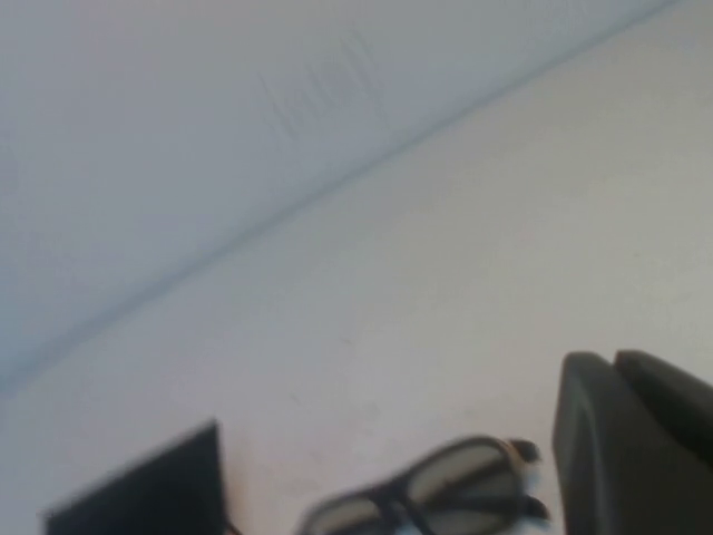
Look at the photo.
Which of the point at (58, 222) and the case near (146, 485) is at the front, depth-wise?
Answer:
the case near (146, 485)
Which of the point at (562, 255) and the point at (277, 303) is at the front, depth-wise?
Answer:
the point at (562, 255)
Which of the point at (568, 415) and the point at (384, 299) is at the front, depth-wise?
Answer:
the point at (568, 415)
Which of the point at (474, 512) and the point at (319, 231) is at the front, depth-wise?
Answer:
the point at (474, 512)
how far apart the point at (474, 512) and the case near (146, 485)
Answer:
8.7in
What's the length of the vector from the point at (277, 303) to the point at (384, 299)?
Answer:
6.2in
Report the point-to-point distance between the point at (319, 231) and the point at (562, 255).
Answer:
14.0in
